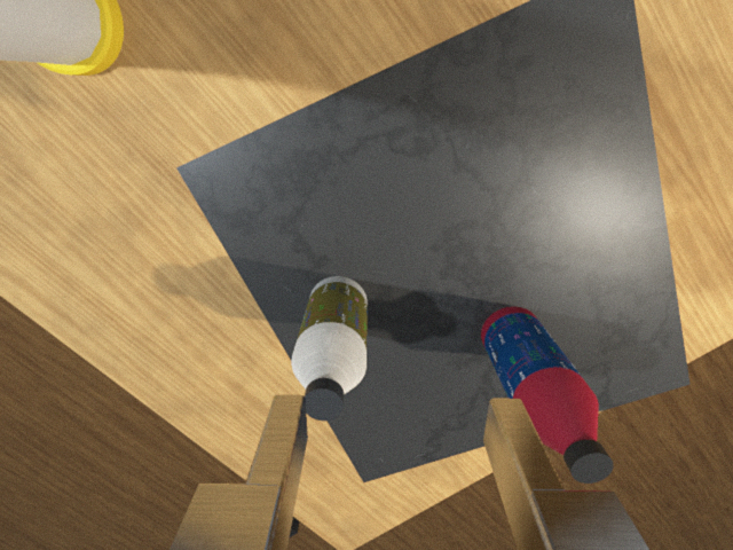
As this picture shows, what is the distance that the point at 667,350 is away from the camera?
48.0cm

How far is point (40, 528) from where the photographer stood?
1912 mm

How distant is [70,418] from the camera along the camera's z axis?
1651mm

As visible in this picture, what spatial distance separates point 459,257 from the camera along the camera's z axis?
0.436 m

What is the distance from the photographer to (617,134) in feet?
1.269

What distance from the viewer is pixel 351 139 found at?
39.0cm

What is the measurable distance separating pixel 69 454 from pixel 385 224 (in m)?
1.987

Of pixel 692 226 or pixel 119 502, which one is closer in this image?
pixel 692 226

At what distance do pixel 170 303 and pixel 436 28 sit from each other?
1.266 feet

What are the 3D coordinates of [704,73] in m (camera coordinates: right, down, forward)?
(0.301, -0.179, 0.367)

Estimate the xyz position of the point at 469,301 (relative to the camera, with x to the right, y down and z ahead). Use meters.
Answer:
(0.114, 0.030, 0.457)

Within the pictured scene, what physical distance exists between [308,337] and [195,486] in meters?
1.834

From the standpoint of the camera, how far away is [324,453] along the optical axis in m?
0.548

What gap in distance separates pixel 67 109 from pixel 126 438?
1.699 m

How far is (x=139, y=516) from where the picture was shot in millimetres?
1874

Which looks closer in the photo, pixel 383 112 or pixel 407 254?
pixel 383 112

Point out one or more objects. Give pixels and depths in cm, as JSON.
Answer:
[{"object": "bottle", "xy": [331, 345], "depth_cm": 33.3}]

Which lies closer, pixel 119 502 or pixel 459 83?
pixel 459 83
